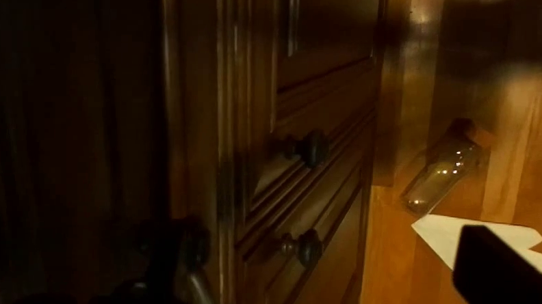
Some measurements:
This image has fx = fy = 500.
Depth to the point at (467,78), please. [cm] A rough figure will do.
90
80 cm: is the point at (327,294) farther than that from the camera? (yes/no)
No
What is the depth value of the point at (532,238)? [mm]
923
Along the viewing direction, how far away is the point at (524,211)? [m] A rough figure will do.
0.92
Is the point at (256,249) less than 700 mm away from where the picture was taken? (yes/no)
Yes
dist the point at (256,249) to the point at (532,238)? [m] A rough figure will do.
0.77
